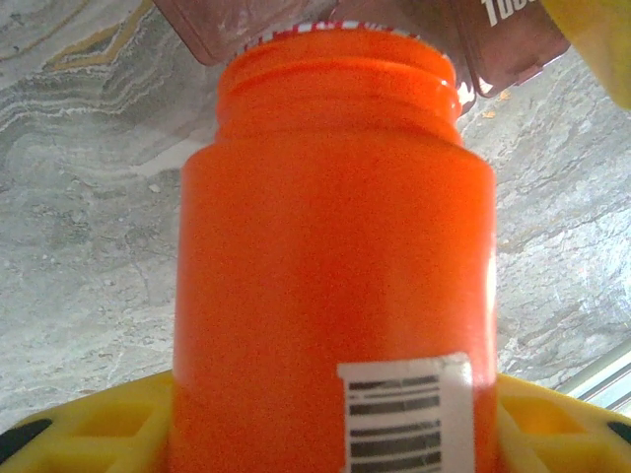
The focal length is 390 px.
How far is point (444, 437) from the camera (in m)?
0.059
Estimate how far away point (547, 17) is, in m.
0.090
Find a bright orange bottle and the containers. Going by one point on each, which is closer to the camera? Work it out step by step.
Bright orange bottle: at (334, 247), depth ≈ 5.8 cm
Containers: at (512, 39), depth ≈ 9.2 cm
Depths: 5.8 < 9.2
Closer to the camera: bright orange bottle
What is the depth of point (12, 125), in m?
0.101
